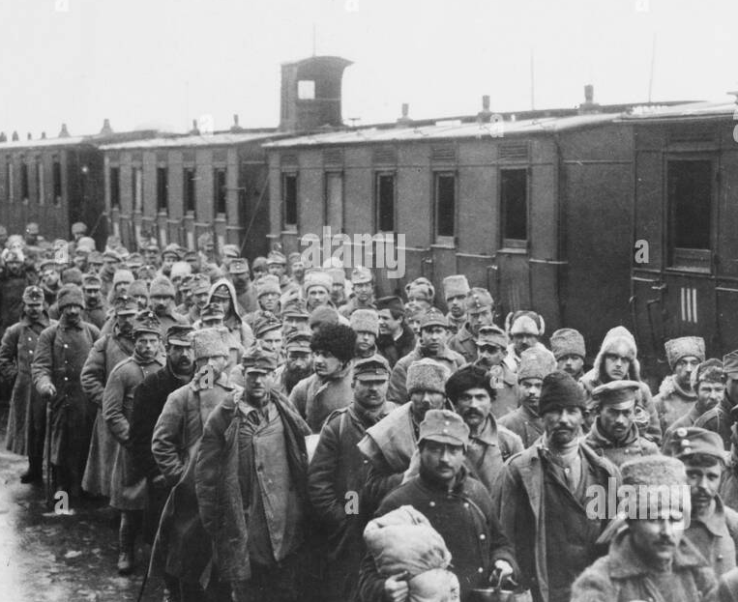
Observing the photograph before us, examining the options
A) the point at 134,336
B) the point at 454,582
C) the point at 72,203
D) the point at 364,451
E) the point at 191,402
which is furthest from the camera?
the point at 72,203

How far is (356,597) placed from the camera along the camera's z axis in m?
5.67

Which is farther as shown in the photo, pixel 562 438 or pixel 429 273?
pixel 429 273

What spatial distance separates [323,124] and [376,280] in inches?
317

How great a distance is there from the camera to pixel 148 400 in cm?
755

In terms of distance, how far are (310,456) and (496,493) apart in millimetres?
1213

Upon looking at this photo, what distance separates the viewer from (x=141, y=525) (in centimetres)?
820

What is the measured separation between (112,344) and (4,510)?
1.74 metres

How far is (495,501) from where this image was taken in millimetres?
5189

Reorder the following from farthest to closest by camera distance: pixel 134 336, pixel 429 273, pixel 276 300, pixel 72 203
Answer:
pixel 72 203
pixel 429 273
pixel 276 300
pixel 134 336

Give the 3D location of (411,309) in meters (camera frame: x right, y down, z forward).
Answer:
(0.33, 0.07, 9.45)

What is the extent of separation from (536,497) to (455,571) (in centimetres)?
49

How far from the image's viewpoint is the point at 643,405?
6.09 metres

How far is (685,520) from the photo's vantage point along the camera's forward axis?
4.33 meters

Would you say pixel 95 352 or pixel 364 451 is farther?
pixel 95 352

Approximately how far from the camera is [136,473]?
25.6ft

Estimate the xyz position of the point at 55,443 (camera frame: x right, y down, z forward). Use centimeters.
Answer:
(-248, 112, 968)

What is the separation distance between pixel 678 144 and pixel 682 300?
132 centimetres

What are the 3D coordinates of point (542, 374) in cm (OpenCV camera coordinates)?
(94, 40, 666)

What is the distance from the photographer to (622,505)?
4455 mm

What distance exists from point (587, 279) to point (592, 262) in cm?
18

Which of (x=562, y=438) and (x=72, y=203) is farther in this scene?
(x=72, y=203)

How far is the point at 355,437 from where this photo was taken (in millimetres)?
5892
